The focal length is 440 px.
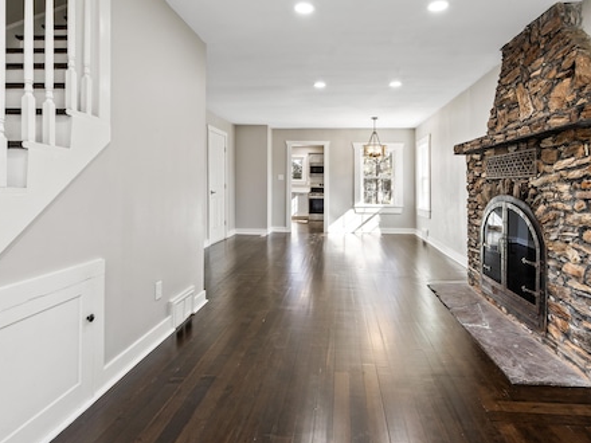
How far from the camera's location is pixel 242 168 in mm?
9734

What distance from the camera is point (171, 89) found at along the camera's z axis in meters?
3.41

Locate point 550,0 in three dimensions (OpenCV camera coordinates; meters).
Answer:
(1.87, -1.62, 3.13)

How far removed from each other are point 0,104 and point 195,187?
213 cm

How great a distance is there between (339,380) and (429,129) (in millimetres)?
6790

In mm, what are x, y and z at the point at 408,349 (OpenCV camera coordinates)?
(790, 890, 2957)

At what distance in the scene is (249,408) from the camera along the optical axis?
2222 millimetres

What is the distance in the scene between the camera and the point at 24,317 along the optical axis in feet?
6.25

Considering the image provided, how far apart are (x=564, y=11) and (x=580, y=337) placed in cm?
236

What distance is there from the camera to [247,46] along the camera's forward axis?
436cm

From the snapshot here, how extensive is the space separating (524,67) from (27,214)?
3.81 meters

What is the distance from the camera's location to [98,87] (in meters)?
2.47

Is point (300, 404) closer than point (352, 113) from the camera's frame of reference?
Yes

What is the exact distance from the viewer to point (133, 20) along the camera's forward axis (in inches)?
113

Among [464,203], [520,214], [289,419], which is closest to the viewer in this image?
[289,419]

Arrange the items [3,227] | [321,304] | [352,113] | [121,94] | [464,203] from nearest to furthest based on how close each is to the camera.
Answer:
1. [3,227]
2. [121,94]
3. [321,304]
4. [464,203]
5. [352,113]

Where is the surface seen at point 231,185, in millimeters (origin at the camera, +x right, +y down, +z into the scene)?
(-1368, -767, 9660)

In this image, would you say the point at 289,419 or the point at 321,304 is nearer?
the point at 289,419

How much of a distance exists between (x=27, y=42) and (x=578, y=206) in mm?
3022

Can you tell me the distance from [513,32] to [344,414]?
140 inches

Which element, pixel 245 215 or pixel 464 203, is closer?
pixel 464 203

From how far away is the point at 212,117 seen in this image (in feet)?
27.2

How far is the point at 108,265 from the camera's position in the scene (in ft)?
8.40
